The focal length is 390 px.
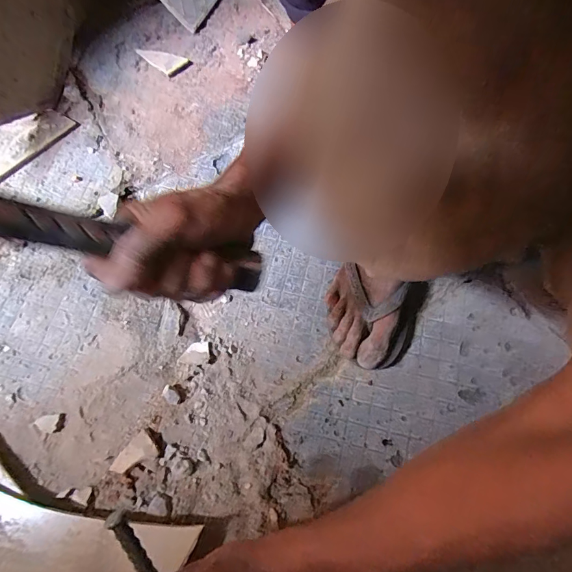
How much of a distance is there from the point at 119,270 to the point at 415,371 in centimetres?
39.8

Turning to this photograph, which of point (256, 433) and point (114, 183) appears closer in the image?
point (256, 433)

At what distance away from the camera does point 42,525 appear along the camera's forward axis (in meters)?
0.42

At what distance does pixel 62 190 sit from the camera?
0.62 meters

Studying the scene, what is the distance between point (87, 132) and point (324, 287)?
487 millimetres

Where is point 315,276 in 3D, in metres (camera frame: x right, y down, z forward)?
(0.043, -0.014, 0.565)

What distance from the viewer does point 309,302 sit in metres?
0.55

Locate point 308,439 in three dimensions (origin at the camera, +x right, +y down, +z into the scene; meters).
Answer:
(0.028, 0.192, 0.484)

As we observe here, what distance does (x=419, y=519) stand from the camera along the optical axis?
23.9 centimetres

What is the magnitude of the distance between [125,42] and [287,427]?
0.75 m

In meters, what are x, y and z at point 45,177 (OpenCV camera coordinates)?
(-0.393, -0.178, 0.633)

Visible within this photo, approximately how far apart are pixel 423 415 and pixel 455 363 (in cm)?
8.3

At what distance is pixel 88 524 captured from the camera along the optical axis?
0.42m

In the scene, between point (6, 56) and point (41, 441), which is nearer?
point (41, 441)

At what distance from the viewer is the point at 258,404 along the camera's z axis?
0.50m

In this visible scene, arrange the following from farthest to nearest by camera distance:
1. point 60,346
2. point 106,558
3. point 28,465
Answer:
point 60,346
point 28,465
point 106,558

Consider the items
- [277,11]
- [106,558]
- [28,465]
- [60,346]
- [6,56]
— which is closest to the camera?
[106,558]

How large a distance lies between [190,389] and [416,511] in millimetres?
334

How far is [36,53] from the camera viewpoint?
2.155 ft

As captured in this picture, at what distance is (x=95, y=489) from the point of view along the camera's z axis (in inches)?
18.29

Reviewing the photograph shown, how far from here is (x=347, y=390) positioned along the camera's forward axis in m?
0.51

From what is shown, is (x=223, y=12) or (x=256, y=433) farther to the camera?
(x=223, y=12)

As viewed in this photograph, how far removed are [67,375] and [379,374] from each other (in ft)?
1.36
